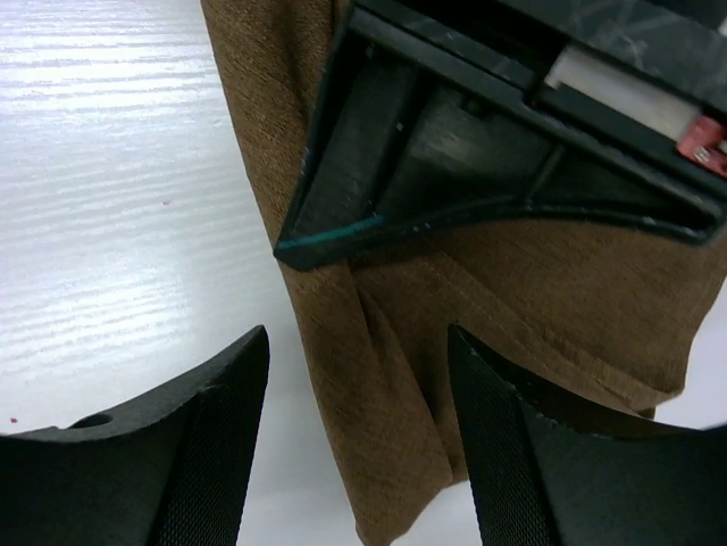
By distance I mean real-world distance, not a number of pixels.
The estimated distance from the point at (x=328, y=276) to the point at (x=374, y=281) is 3.1cm.
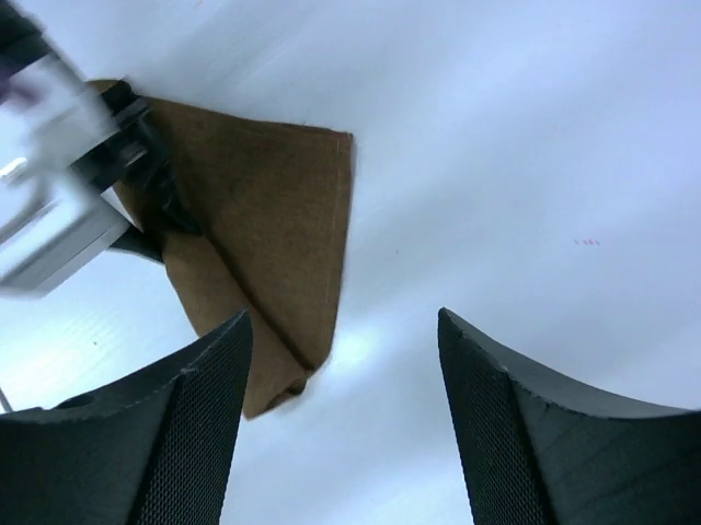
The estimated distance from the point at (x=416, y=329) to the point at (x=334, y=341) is 5.6cm.
